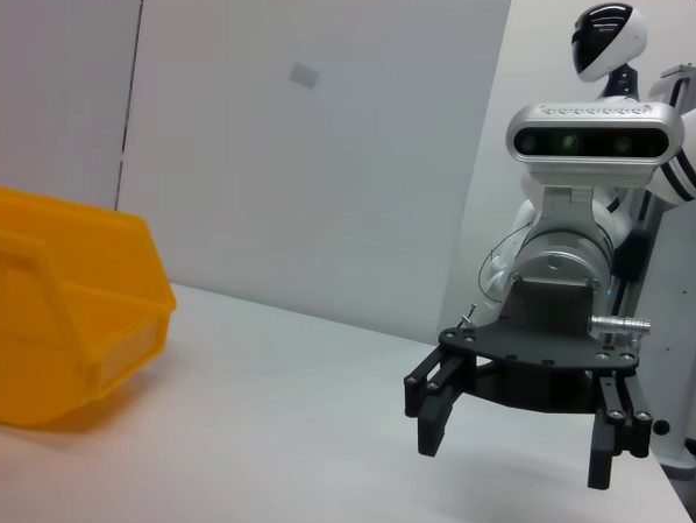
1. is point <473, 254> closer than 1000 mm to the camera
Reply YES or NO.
NO
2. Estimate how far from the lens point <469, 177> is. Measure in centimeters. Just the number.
77.1
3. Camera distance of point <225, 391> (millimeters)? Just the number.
546
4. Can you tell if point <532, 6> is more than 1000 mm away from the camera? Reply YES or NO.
YES
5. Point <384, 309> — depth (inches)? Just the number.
31.8
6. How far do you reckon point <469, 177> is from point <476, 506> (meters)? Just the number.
0.411
